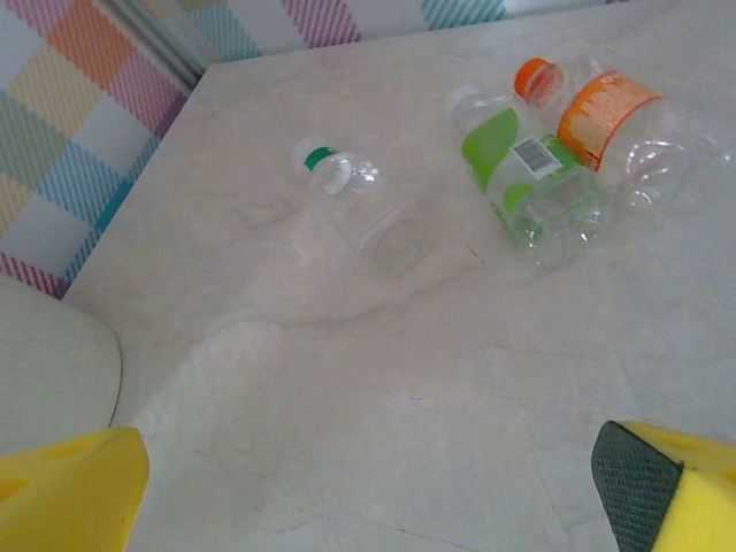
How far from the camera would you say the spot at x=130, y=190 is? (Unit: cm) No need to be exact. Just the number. 63
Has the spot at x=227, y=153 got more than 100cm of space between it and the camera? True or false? false
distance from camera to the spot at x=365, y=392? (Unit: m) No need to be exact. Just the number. 0.33
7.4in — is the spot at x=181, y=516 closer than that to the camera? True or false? false
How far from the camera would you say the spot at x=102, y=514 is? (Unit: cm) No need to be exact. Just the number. 8
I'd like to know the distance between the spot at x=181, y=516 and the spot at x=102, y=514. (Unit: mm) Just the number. 321
